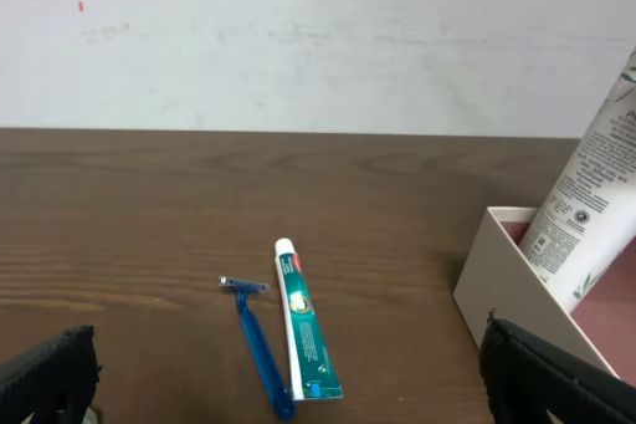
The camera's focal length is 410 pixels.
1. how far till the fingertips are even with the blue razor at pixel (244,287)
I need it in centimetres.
19.8 centimetres
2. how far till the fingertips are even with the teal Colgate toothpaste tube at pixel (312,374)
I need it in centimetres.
11.6 centimetres
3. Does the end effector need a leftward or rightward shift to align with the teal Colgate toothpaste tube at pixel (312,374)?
right
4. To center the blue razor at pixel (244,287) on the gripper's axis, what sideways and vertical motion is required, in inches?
1.2 inches to the left; 5.5 inches down
